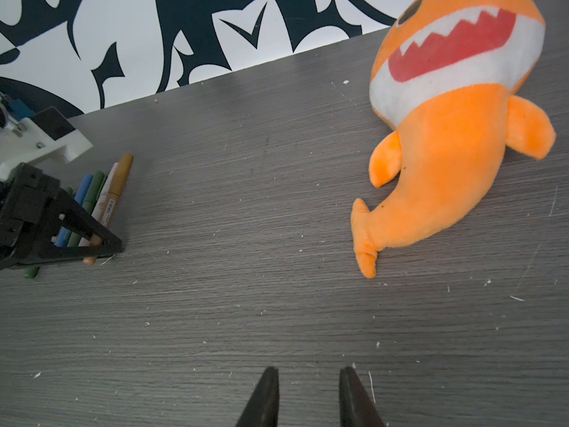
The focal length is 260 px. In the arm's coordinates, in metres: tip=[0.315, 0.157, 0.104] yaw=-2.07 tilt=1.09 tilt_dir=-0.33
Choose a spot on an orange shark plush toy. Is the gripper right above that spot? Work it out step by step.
Orange shark plush toy: at (460, 50)
Where the gripper would land: (353, 396)
Gap right in the picture ~ 0.109 m
Gap up in the picture ~ 0.180 m
Picture right, in the arm's axes = (cos(yaw), sin(yaw)) = (cos(-2.07), sin(-2.07)) = (-0.479, -0.878)
Picture up, in the arm's axes = (-sin(yaw), cos(yaw)) = (0.878, -0.479)
Move = gap right * picture right + gap up * picture up = 0.109 * (-0.479, -0.878) + 0.180 * (0.878, -0.479) = (0.106, -0.182) m
Target = tip + move = (0.315, 0.157) + (0.106, -0.182) = (0.421, -0.025) m
Distance to move = sqrt(0.106**2 + (-0.182)**2) = 0.211 m
Lined up (within 0.02 m)? 0.211 >= 0.02, so no
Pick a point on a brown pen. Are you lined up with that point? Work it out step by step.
Brown pen: at (124, 165)
Where the gripper would land: (353, 396)
Gap right in the picture ~ -0.305 m
Gap up in the picture ~ 0.283 m
Picture right, in the arm's axes = (cos(yaw), sin(yaw)) = (cos(-2.07), sin(-2.07)) = (-0.479, -0.878)
Picture up, in the arm's axes = (-sin(yaw), cos(yaw)) = (0.878, -0.479)
Move = gap right * picture right + gap up * picture up = -0.305 * (-0.479, -0.878) + 0.283 * (0.878, -0.479) = (0.395, 0.132) m
Target = tip + move = (0.315, 0.157) + (0.395, 0.132) = (0.710, 0.289) m
Distance to move = sqrt(0.395**2 + 0.132**2) = 0.416 m
Lined up (within 0.02 m)? 0.416 >= 0.02, so no
